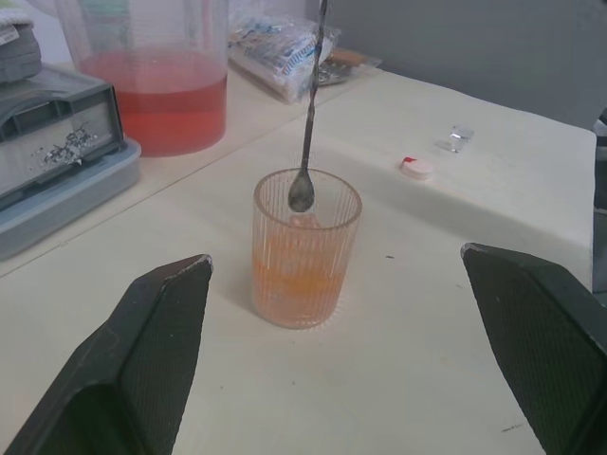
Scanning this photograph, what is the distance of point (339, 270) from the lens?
0.243 meters

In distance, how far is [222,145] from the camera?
464 millimetres

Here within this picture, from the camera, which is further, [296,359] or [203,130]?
[203,130]

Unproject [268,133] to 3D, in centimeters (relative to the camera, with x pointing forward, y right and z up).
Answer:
(50.0, -5.2, 11.9)

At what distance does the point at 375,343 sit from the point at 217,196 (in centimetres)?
21.6

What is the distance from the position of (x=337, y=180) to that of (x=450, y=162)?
11.64 inches

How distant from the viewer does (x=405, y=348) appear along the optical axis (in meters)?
0.264

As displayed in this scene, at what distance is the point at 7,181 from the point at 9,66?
3.86 inches

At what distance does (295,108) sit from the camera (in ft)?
1.866

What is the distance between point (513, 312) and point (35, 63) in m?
0.402

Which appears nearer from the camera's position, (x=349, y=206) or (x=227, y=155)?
(x=349, y=206)

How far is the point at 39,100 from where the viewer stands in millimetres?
281

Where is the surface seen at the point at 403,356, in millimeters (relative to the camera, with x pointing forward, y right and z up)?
(258, 67, -94)

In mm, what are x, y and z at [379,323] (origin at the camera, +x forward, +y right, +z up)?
(279, 54, -76)

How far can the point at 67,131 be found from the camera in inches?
12.08

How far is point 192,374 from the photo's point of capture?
0.082 m

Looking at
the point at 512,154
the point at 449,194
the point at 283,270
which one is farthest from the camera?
the point at 512,154

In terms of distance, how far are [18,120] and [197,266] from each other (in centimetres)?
27.5

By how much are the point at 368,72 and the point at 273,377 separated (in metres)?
0.672

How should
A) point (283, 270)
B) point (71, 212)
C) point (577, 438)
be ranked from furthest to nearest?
point (71, 212), point (283, 270), point (577, 438)

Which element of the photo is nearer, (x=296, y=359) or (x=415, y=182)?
(x=296, y=359)

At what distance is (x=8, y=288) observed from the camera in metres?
0.271

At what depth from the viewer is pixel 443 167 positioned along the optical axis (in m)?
0.476
